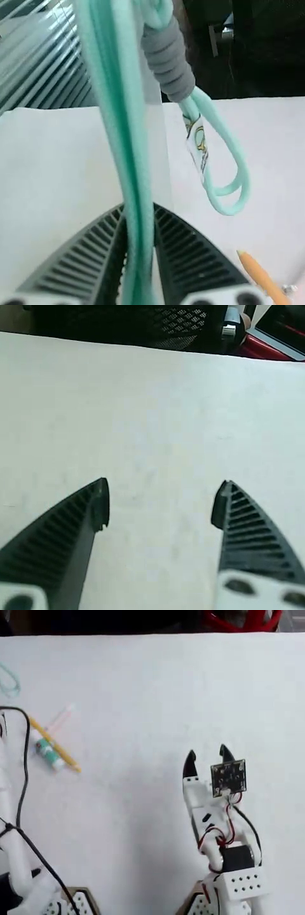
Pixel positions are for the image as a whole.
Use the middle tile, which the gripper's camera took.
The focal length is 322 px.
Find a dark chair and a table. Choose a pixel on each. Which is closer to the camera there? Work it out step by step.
Dark chair: at (131, 308), depth ≈ 63.9 cm
Table: at (160, 501), depth ≈ 25.4 cm
Depths: 25.4 < 63.9
Answer: table
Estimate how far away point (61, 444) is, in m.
0.295
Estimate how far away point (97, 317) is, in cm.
66.1
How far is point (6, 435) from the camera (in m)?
0.301
